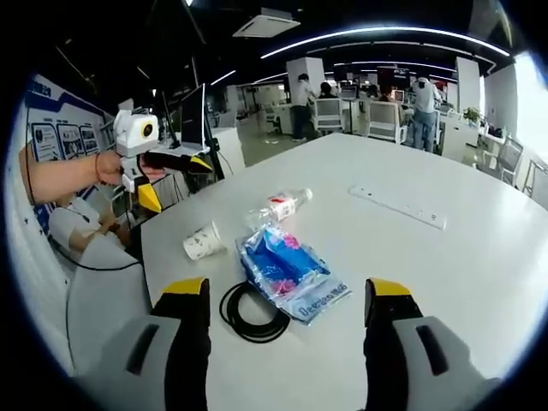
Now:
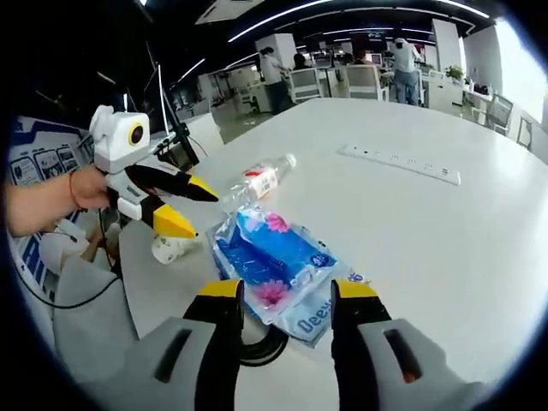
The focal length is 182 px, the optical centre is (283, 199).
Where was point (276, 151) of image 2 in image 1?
[295, 181]
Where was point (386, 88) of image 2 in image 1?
[405, 127]
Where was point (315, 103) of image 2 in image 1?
[334, 138]
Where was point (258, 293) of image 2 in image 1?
[274, 286]
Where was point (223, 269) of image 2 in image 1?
[249, 268]
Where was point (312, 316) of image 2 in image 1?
[308, 306]
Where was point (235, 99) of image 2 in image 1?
[258, 115]
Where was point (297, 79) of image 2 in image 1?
[321, 107]
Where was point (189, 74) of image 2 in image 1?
[218, 83]
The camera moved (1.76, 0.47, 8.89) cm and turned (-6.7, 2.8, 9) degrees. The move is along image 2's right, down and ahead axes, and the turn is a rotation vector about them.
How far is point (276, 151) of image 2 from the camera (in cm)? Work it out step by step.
In image 1: (295, 181)
Lens distortion: small
Without the rotation = (295, 181) rotated by (6.7, -2.8, -9) degrees = (282, 158)
Disparity in y = 158 - 151 = 7 px, too small to triangulate
Depth: about 49.2 cm
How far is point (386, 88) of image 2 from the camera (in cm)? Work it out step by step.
In image 1: (405, 127)
Lens distortion: too large to triangulate
Depth: about 178.1 cm
